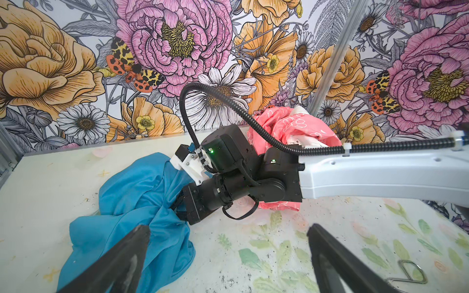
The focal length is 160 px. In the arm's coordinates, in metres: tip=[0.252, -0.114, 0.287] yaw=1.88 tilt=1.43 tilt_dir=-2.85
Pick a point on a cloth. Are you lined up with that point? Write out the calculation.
Cloth: at (132, 193)
Going straight down, the gripper lands: below the image
Offset right in the image ≈ -0.184 m
Offset up in the image ≈ 0.196 m
Image right, in the arm's axes = (cos(yaw), sin(yaw)) = (cos(1.88), sin(1.88)) = (-0.304, 0.953)
Image up, in the arm's axes = (-sin(yaw), cos(yaw)) = (-0.953, -0.304)
Move = offset right · image right + offset up · image up = -0.184 · (-0.304, 0.953) + 0.196 · (-0.953, -0.304) = (-0.131, -0.235) m
Target = tip + move = (0.252, -0.114) + (-0.131, -0.235) = (0.121, -0.349) m
Distance to move = √((-0.131)² + (-0.235)²) = 0.269 m
Lined up (within 0.02 m)? 0.269 ≥ 0.02, so no
